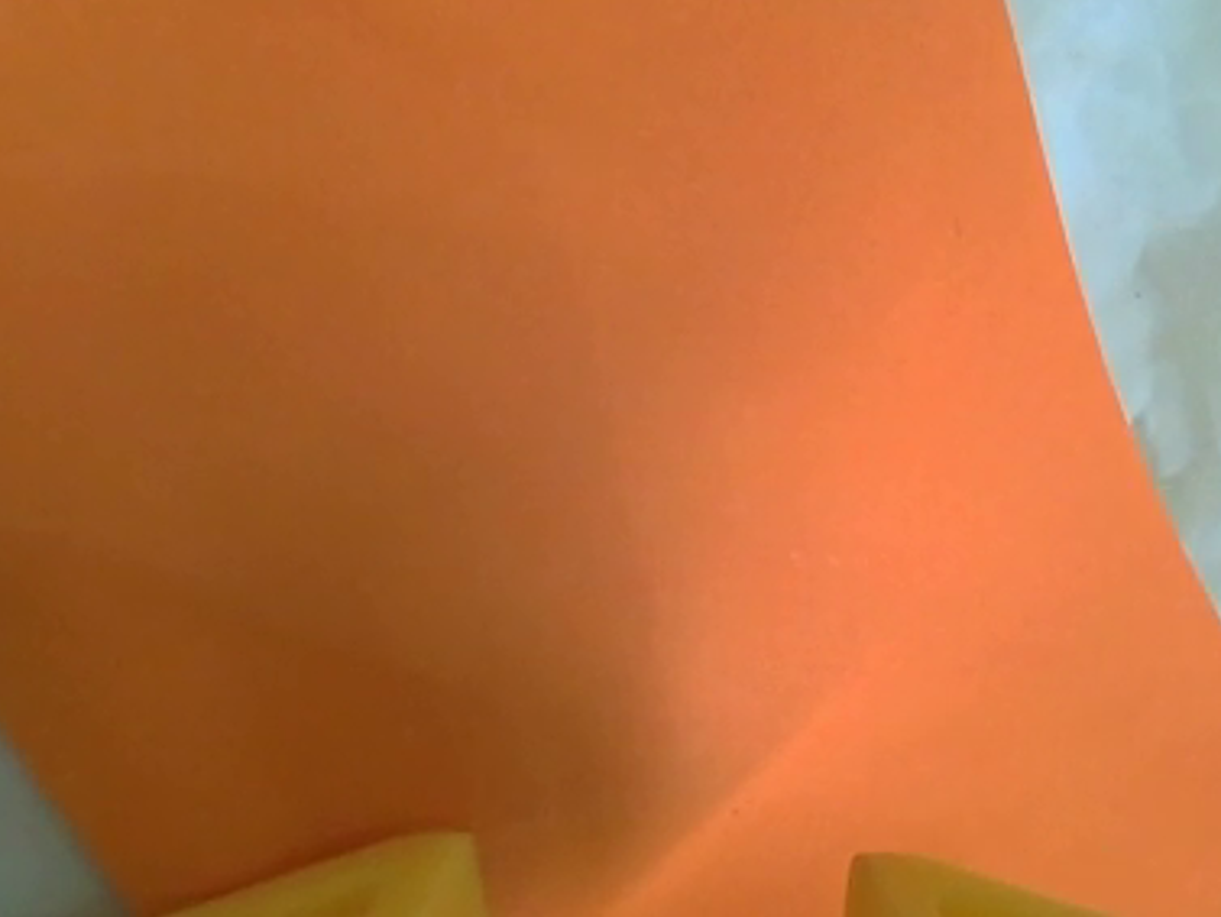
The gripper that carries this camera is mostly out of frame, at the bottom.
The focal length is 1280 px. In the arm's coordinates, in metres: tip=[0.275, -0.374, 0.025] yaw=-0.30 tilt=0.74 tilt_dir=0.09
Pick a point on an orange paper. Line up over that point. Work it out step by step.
Orange paper: pixel (354, 176)
Spot straight below the gripper: (582, 868)
Offset right in the image ≈ -0.016 m
Offset up in the image ≈ 0.053 m
Image right, in the arm's axes = (cos(yaw), sin(yaw)) = (cos(-0.30), sin(-0.30)) = (0.955, -0.296)
Image up, in the arm's axes = (-sin(yaw), cos(yaw)) = (0.296, 0.955)
Move = offset right * image right + offset up * image up = -0.016 * (0.955, -0.296) + 0.053 * (0.296, 0.955) = (0.000, 0.055) m
Goal = tip + move = (0.275, -0.374) + (0.000, 0.055) = (0.275, -0.319) m
Length of the move = sqrt(0.000^2 + 0.055^2) = 0.055 m
Lined up already (within 0.02 m)? 0.055 >= 0.02, so no
